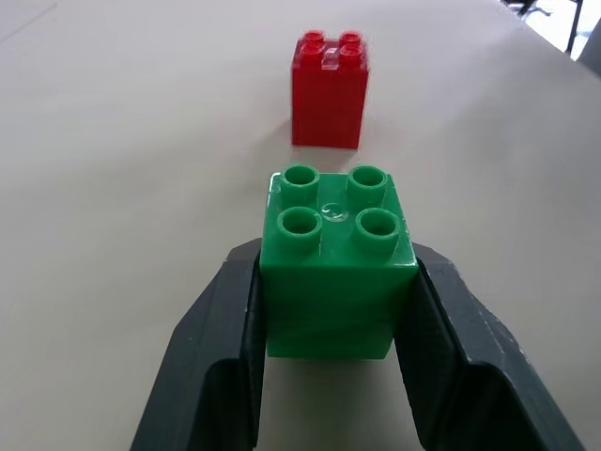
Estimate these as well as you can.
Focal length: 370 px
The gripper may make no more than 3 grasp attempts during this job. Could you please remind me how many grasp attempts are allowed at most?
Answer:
3 attempts.
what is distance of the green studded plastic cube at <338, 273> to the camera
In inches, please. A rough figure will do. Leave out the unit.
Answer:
3
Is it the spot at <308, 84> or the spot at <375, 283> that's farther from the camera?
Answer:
spot at <308, 84>
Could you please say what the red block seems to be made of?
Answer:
Shiny plastic.
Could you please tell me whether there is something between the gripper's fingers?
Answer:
Yes, there is a green block between the gripper's fingers.
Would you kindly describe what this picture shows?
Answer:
Two dark gripper fingers hold a green studded block above a pale surface, with a red studded block standing farther back.
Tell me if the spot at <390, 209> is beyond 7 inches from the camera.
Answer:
No.
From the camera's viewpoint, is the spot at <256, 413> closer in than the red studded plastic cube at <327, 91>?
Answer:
Yes.
